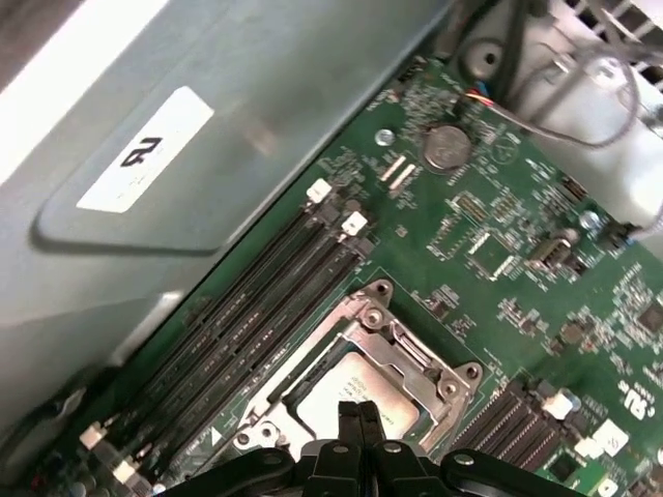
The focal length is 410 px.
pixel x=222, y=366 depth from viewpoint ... 0.186 metres
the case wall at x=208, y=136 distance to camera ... 0.098 metres
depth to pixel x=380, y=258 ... 0.189 metres
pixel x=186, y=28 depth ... 0.065 metres
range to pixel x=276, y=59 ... 0.097 metres
